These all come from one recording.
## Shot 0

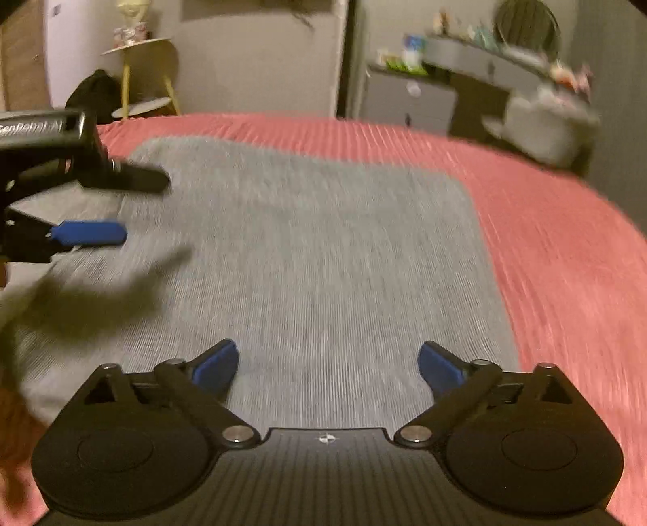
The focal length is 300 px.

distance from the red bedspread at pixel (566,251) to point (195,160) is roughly 38 centimetres
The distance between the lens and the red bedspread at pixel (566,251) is 25 centimetres.
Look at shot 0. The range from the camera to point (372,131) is 41 centimetres.
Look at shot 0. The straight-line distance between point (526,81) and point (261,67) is 141 centimetres.
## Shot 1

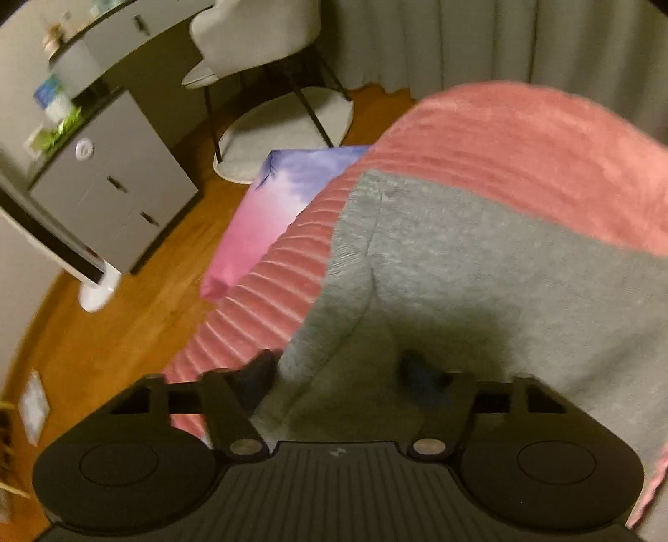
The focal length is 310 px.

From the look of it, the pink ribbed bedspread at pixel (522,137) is 17 centimetres from the camera.
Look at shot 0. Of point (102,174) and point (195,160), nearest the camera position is point (102,174).
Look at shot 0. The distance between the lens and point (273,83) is 148 centimetres.
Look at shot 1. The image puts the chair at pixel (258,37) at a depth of 60 centimetres.
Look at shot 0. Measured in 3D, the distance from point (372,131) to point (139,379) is 43 centimetres.
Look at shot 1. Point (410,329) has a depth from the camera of 14 centimetres.
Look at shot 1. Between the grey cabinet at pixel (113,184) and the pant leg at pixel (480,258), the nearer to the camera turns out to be the pant leg.
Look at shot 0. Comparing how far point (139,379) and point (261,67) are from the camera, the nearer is point (139,379).
